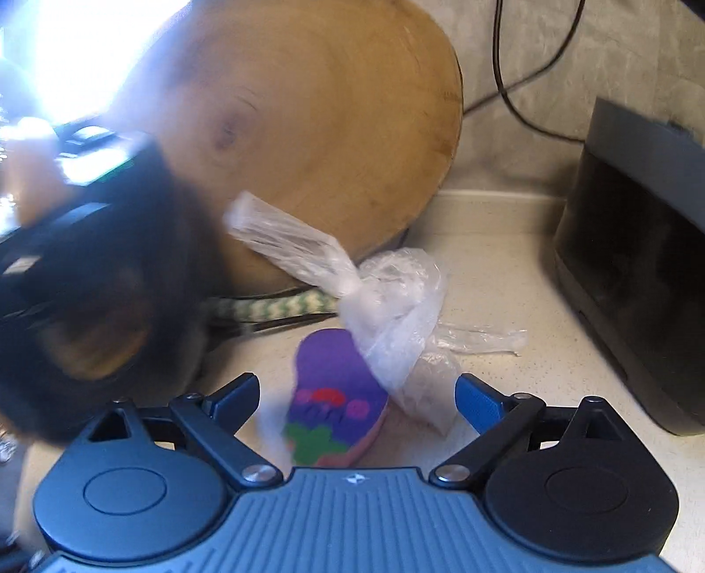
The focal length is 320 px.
In camera coordinates, the purple sponge near (337, 401) has a depth of 19.6 centimeters.
From the look of it, the surface at (394, 127) is 22.4 centimeters from the camera.
From where the picture was taken, the surface at (562, 357) is about 25.9 centimeters away.
The real-world distance between the surface at (187, 89) and the purple sponge near (337, 401) is approximately 28.4 centimeters.
The camera sees the surface at (187, 89) at a depth of 21.5 centimeters.
In this image, the surface at (216, 109) is behind the surface at (341, 461) by roughly 5.2 centimeters.
Between the surface at (525, 302) and the surface at (157, 65), the object deeper in the scene is the surface at (525, 302).
